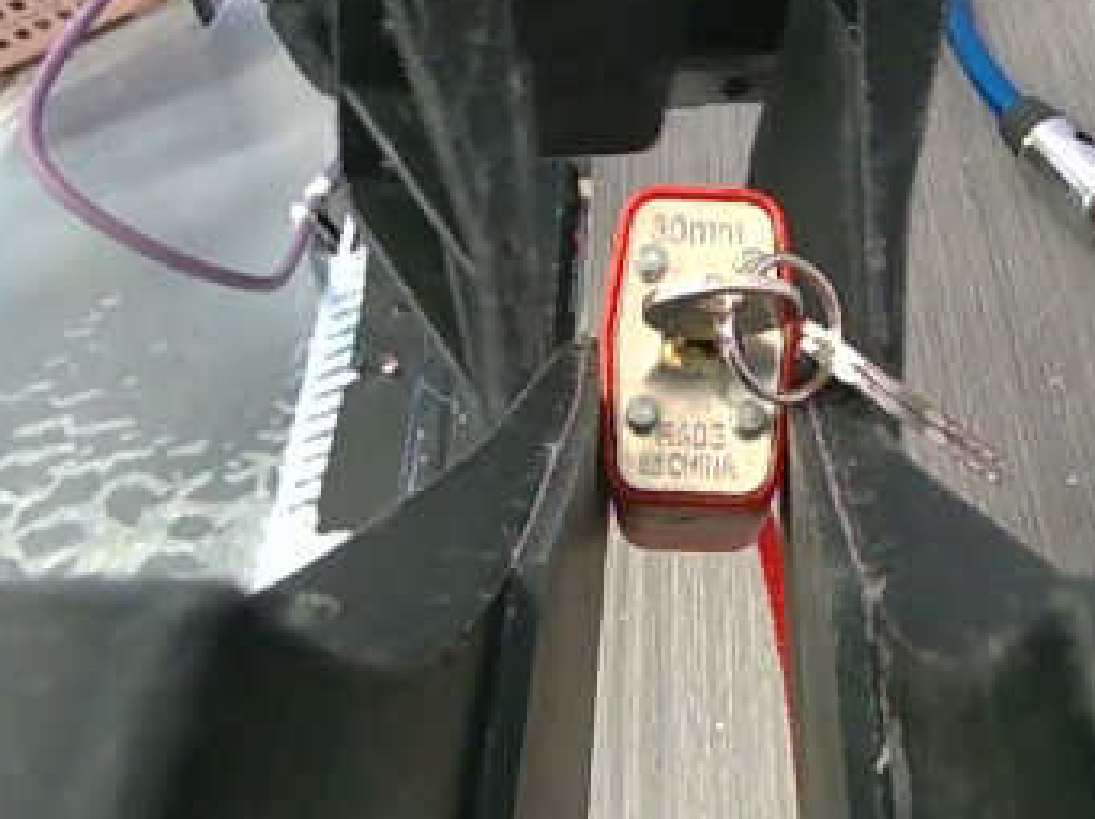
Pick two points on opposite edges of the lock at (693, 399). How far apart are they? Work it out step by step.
Real size ≈ 3.7 cm
Endpoints: (691, 551), (697, 188)
Size in the image = √((697 - 691)² + (551 - 188)²) = 363 px
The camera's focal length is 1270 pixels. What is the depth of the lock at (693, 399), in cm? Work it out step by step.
Depth = focal length · real size / size in the image = 1270 · 3.7 / 363 = 12.9 cm
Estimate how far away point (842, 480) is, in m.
0.101
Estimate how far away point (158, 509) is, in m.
0.542
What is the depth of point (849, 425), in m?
0.115
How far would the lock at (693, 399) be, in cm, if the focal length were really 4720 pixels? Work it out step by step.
Depth = focal length · real size / size in the image = 4720 · 3.7 / 363 = 48.1 cm
